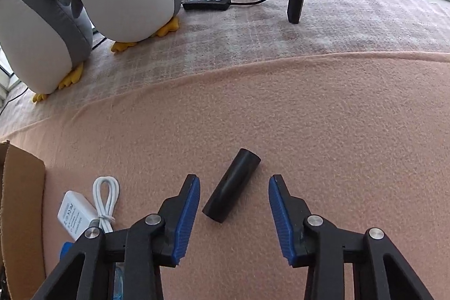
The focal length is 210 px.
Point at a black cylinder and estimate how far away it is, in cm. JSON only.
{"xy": [229, 189], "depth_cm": 13.2}
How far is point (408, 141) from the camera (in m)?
0.132
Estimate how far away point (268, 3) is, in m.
0.237
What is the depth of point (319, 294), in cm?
4.2
